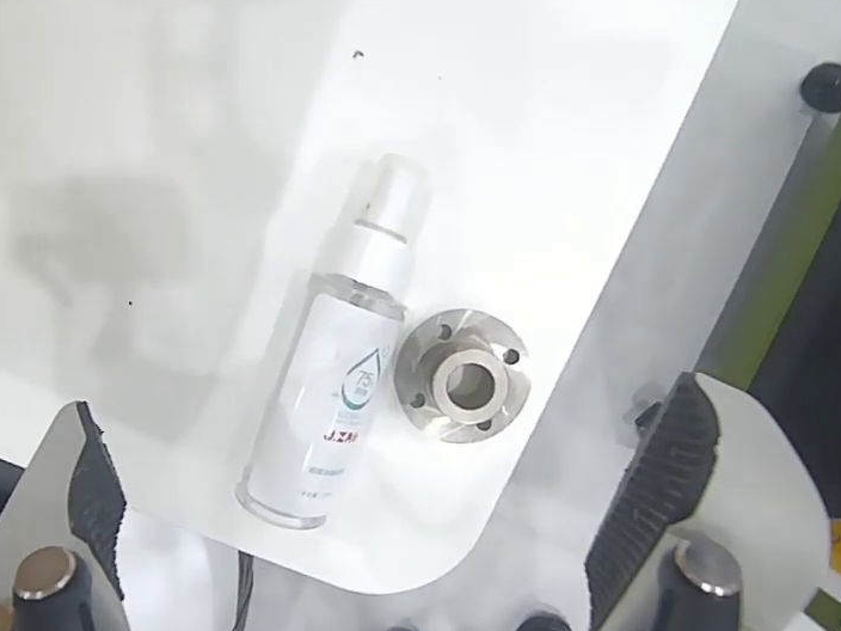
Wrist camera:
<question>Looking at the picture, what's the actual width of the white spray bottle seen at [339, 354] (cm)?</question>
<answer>4.1 centimeters.</answer>
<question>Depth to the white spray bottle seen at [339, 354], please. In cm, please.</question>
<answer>21.2 centimeters.</answer>
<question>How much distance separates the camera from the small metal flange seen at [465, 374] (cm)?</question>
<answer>22.9 centimeters.</answer>
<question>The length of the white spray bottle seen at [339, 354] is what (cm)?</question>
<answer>15.6 centimeters.</answer>
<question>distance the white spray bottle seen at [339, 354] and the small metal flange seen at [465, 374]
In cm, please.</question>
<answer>5.2 centimeters.</answer>
